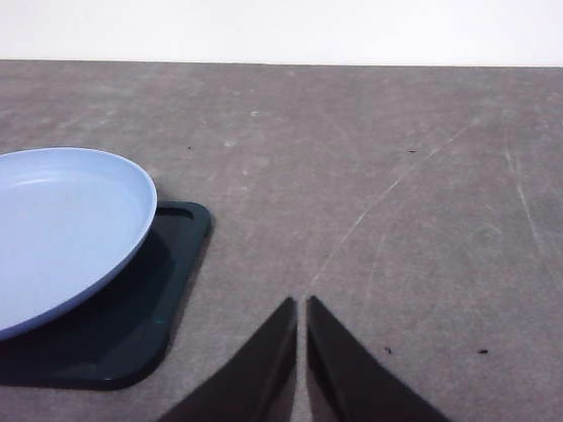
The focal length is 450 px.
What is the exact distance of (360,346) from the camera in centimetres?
9.5

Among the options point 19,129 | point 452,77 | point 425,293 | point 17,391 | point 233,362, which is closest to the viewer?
point 233,362

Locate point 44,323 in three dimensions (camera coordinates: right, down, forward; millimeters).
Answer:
(-136, 65, 271)

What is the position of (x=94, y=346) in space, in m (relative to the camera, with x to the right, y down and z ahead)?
(-0.102, 0.074, 0.256)

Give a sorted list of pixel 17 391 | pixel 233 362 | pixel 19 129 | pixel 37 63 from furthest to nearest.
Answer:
pixel 37 63 → pixel 19 129 → pixel 17 391 → pixel 233 362

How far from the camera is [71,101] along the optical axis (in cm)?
57.3

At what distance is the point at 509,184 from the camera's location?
39.9 centimetres

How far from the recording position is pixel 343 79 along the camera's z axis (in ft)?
2.10

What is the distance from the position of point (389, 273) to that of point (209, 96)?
377 millimetres

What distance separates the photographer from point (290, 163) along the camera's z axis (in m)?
0.44

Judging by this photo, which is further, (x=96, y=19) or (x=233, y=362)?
(x=96, y=19)

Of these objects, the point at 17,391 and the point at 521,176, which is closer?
the point at 17,391

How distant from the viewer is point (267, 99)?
57.7cm

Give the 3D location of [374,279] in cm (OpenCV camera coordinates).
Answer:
(6.2, 4.6, 30.3)

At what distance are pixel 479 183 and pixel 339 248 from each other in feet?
0.53

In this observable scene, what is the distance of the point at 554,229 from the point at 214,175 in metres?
0.29

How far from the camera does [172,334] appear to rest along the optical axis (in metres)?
0.27

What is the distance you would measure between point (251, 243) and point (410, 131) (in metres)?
0.25

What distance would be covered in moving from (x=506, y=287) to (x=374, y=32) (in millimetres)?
487

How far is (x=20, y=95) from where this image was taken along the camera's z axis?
591 mm

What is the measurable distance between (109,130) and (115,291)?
264mm

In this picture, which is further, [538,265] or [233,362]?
[538,265]

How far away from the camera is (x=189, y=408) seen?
0.07 metres
